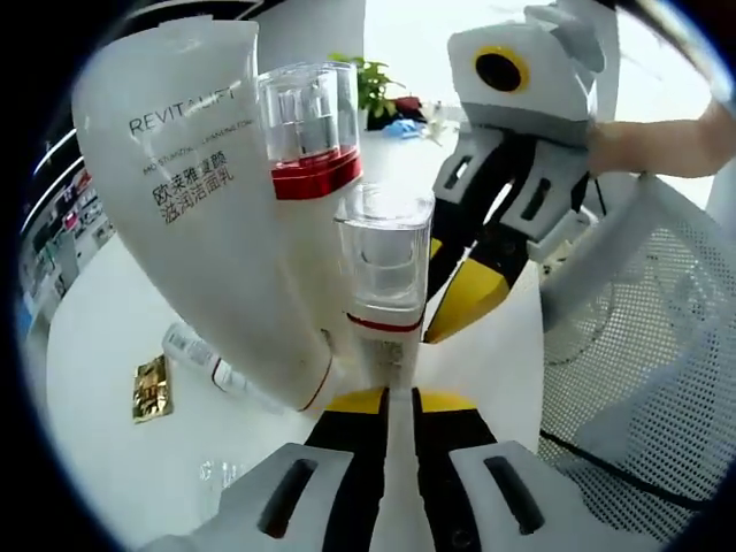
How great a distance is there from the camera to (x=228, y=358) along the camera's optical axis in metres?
0.07

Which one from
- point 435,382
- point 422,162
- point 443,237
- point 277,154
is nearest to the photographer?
point 277,154

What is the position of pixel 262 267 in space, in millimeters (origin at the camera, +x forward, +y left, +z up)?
(66, 39, 5)

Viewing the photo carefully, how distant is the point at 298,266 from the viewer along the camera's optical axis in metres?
0.09

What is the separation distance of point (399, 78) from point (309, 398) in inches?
93.33

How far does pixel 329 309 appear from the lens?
0.11m

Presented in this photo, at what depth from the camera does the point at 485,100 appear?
0.307 ft

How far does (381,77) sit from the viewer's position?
2.228ft

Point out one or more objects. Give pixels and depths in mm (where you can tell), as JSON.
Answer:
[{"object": "small white bottle", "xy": [385, 265], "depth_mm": 67}, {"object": "mesh chair", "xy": [644, 345]}, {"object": "red collar", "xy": [317, 176], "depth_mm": 74}, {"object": "tall white tube", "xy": [207, 207], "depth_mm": 43}, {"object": "gold sachet", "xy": [150, 385]}]

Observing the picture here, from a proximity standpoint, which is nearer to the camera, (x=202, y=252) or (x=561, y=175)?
(x=202, y=252)

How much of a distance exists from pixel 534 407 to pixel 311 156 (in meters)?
0.19

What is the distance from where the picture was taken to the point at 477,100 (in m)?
0.10

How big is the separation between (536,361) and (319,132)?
0.635ft

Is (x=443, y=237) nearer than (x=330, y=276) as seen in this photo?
No

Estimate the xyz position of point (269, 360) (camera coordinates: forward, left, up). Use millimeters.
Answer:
(81, 47, -29)

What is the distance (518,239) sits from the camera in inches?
3.77

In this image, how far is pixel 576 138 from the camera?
2.96 inches

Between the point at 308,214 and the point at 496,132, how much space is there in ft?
0.37
